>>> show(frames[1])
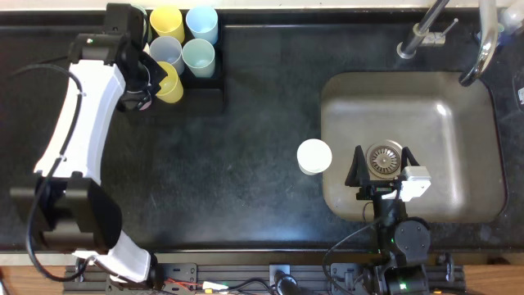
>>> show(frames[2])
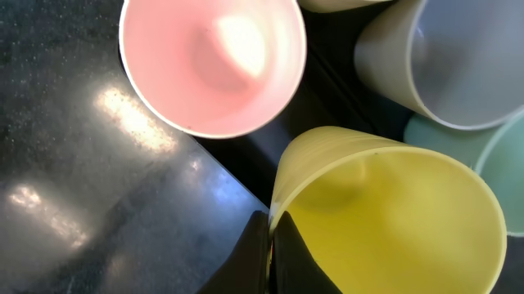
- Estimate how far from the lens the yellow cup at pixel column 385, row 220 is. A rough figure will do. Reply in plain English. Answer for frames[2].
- Looks like 0.14 m.
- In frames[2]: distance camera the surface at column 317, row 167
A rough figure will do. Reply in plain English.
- Its depth is about 0.09 m.
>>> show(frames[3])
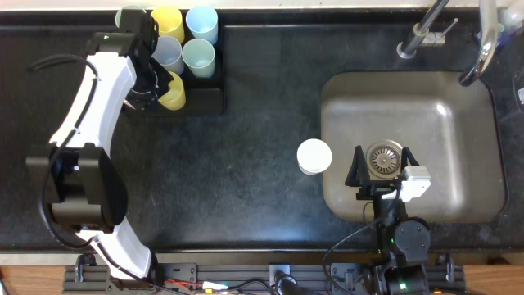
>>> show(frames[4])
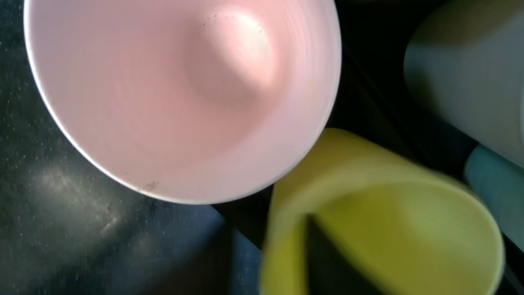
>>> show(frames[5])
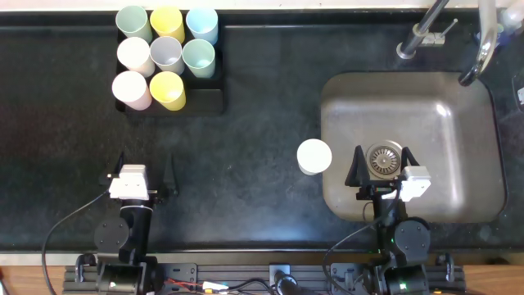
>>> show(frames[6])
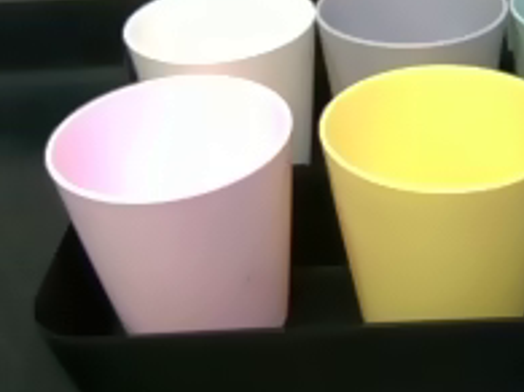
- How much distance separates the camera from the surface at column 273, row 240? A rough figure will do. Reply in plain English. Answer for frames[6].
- I'd say 0.28 m.
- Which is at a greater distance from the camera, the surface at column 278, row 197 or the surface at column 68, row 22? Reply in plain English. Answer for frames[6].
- I think the surface at column 68, row 22.
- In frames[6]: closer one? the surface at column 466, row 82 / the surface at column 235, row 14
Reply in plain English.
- The surface at column 466, row 82 sits closer.
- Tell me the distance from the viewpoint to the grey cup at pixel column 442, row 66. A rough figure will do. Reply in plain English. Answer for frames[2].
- That's 0.17 m.
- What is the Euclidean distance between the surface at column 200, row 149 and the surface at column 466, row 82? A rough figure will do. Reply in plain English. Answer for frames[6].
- They're about 0.10 m apart.
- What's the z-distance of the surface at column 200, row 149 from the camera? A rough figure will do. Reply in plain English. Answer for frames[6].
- Maybe 0.31 m.
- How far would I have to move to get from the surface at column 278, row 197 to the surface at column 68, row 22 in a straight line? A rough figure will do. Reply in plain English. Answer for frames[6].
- The distance is about 0.29 m.
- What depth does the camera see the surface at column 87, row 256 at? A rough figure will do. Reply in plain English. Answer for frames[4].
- The surface at column 87, row 256 sits about 0.18 m away.
